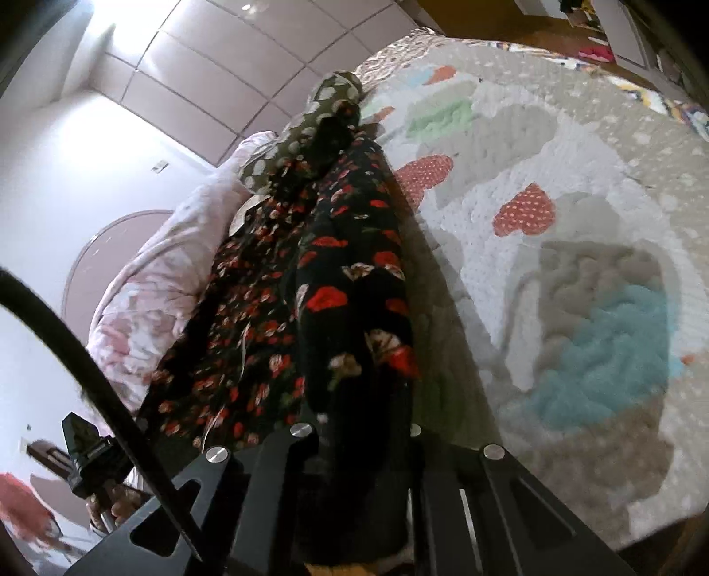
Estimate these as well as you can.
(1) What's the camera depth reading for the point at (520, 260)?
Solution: About 13.3 cm.
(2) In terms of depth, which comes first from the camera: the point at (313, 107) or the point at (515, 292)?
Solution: The point at (515, 292).
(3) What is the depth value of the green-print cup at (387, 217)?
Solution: No green-print cup in view.
